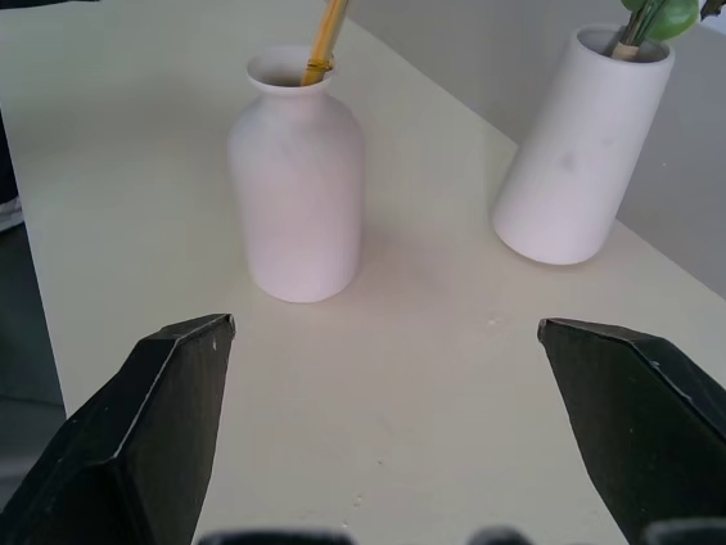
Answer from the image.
- The point at x=81, y=384 is how far from the camera? No need to be exact. Say it as you would aloud.
- two hundred seventy-six millimetres
- Measure the straight-line distance from the point at x=258, y=346 to the point at x=81, y=384. No need to be exact. Say it as you would aloud.
- one hundred millimetres
- If you measured from the camera, would the point at x=513, y=239 or the point at x=280, y=510 be closer?
- the point at x=280, y=510
- distance from camera to the point at x=506, y=271? No need to be exact. Say it as you would aloud.
- three hundred sixty millimetres
- What depth does the camera see the point at x=700, y=383 at? No need to be exact. Say it as you would aloud.
- sixty-nine millimetres
